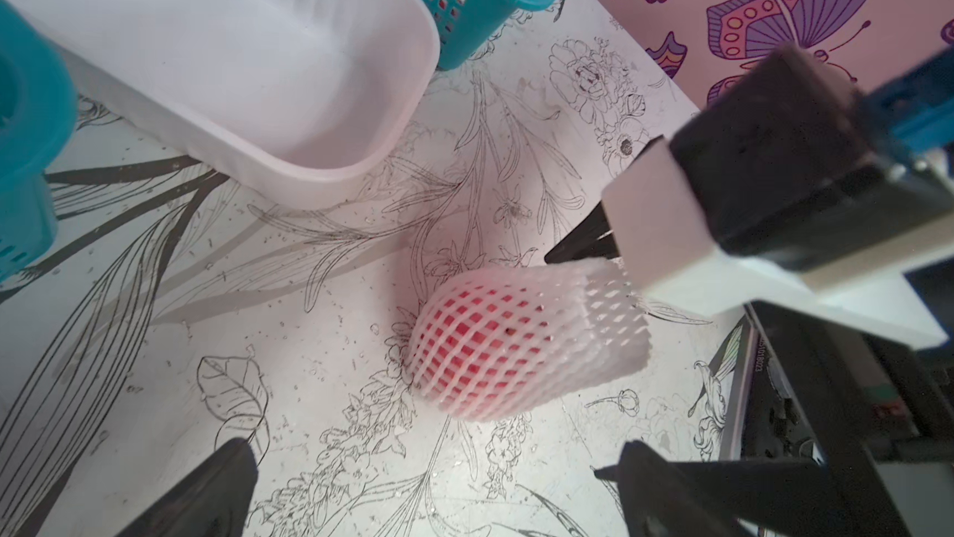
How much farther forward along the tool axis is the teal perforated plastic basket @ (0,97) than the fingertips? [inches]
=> About 2.7 in
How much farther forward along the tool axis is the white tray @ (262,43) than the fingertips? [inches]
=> About 9.4 in
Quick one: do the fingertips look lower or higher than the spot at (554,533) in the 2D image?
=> Higher
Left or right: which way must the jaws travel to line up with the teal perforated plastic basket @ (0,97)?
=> Left
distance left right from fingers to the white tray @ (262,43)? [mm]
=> Left 126 mm
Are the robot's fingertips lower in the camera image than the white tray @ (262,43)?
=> Yes
